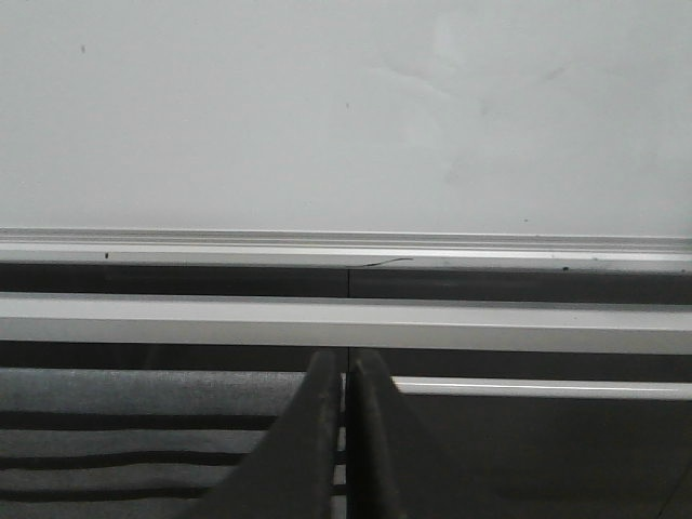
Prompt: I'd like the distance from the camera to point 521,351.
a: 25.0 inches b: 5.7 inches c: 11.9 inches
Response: c

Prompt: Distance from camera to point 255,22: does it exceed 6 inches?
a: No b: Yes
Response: b

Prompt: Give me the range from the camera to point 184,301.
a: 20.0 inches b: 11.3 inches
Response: b

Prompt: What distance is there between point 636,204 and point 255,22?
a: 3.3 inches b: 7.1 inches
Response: b

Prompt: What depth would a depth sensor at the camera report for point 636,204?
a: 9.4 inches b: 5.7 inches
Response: a

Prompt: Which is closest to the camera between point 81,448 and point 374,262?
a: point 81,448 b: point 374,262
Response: b

